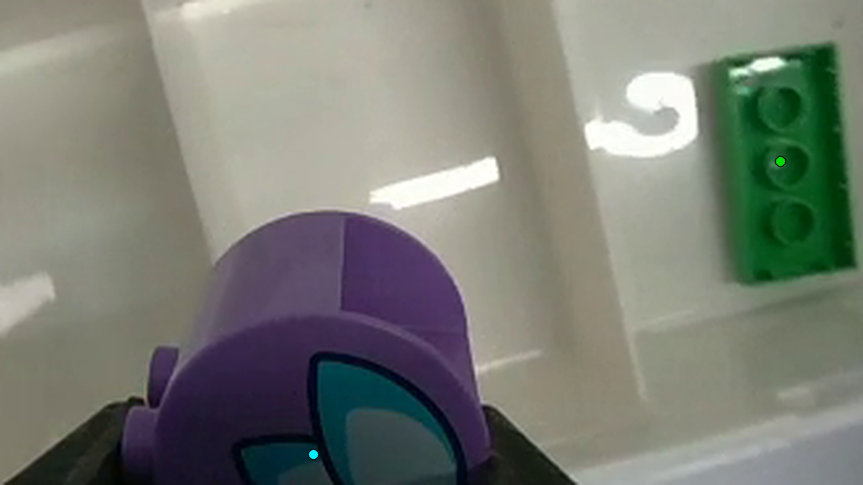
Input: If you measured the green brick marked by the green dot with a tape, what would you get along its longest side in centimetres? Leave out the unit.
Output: 7
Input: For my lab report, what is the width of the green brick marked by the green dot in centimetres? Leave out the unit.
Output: 3
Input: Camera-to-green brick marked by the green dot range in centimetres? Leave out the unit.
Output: 29
